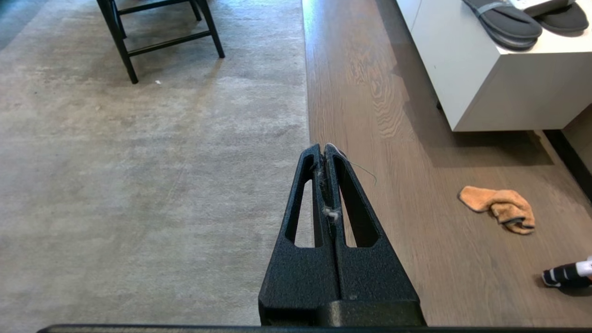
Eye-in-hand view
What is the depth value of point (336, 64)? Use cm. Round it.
Roughly 137 centimeters from the viewpoint.

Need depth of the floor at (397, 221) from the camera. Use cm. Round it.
The depth is 93 centimeters.

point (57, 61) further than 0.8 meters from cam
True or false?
True

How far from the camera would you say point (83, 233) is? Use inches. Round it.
I'd estimate 36 inches.

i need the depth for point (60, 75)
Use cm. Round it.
About 134 centimeters.

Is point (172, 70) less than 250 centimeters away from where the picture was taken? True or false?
True

